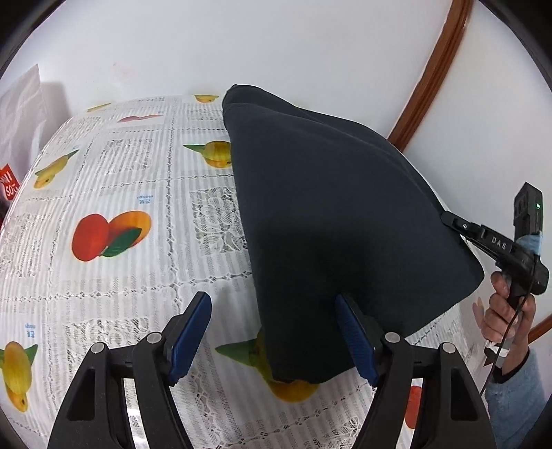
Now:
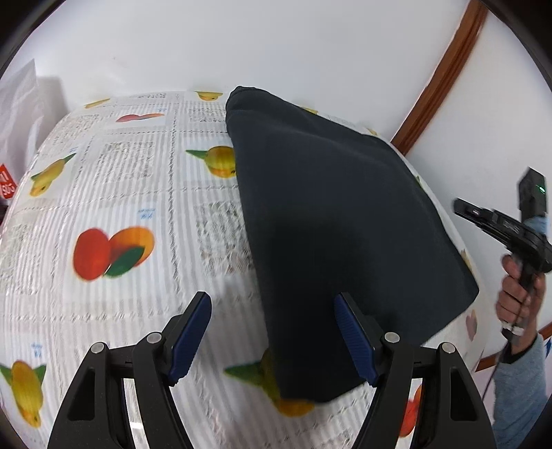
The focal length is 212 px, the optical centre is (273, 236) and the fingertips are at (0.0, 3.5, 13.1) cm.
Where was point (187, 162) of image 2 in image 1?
[185, 155]
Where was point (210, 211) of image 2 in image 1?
[206, 196]
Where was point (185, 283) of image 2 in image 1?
[180, 260]
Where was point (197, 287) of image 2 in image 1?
[192, 264]
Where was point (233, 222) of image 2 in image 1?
[229, 206]
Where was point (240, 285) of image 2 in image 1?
[234, 263]
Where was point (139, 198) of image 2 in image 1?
[138, 186]
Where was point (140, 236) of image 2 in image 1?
[138, 219]
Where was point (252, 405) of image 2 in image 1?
[246, 386]
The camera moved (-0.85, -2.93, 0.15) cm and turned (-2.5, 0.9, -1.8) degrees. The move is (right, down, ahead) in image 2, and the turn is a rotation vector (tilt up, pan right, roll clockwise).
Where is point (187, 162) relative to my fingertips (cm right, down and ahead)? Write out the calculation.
In image 1: (185, 155)
Lens distortion: too large to triangulate
Depth by eye: about 25.0 cm
Right of the camera: about -11.2 cm
Down from the camera: about -9.7 cm
Offset = (right, down, depth) - fingertips = (-11.2, -9.7, 25.0) - (0.0, 3.5, 13.1) = (-11.2, -13.2, 11.9) cm
Is that point where the fingertips would close? no
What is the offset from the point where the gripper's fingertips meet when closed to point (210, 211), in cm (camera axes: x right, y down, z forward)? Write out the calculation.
In image 1: (206, 196)
Lens distortion: small
Without the rotation = (206, 196) rotated by (2.5, -0.9, 1.8) degrees = (203, 184)
Shift in y = 184 - 211 = -27 px
Pixels from centre = 184 - 236 = -52 px
Depth = (focal length * move down - pixels from centre * move ahead) / shift = (212 * (-2.93) - (-52) * 0.15) / (-27) = (-621.16 - (-7.8)) / (-27) = -613.36 / (-27) = 22.7 cm
Right of the camera: about -6.9 cm
Down from the camera: about -2.8 cm
Offset = (right, down, depth) - fingertips = (-6.9, -2.8, 22.7) - (0.0, 3.5, 13.1) = (-6.9, -6.3, 9.6) cm
Is that point where the fingertips would close? no
